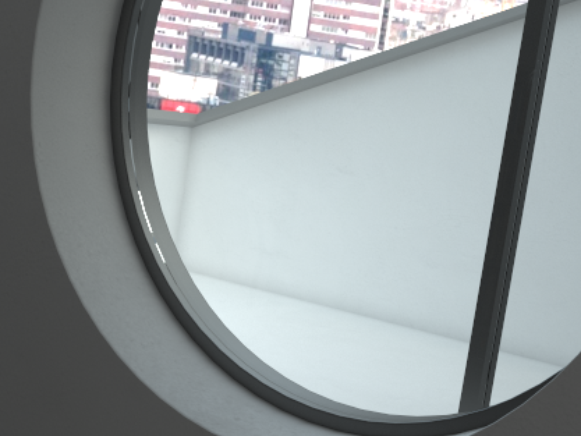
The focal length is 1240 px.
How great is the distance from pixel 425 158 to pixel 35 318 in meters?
20.1

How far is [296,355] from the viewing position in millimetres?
21631

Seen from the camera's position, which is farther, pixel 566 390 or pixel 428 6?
pixel 428 6

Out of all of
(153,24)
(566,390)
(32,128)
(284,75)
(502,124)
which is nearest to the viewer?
(566,390)

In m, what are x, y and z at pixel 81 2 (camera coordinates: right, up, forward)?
(-0.48, 0.49, 2.88)

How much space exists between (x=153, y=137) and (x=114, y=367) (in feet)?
66.9

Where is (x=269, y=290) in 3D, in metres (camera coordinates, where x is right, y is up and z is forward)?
(-0.38, -1.35, 22.96)

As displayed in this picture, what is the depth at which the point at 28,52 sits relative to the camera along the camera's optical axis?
2.80 m

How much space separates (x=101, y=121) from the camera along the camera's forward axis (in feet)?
9.81

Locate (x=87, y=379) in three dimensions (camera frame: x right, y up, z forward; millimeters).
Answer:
(-442, -353, 2717)

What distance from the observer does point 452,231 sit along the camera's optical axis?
2255cm

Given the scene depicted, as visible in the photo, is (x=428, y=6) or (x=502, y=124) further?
(x=428, y=6)

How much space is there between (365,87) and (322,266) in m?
3.41

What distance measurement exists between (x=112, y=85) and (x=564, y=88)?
3703 cm

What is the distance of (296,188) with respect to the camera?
2301cm

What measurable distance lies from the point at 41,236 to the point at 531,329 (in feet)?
122

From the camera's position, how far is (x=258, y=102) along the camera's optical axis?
2299 cm

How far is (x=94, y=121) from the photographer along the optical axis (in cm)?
297

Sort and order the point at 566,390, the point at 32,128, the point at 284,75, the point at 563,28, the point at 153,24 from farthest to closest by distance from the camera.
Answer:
1. the point at 563,28
2. the point at 284,75
3. the point at 153,24
4. the point at 32,128
5. the point at 566,390

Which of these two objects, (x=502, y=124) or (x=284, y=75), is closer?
(x=502, y=124)

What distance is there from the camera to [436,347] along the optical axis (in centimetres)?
2214

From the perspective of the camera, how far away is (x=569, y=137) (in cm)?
3874

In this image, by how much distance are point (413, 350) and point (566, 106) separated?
18.9 meters
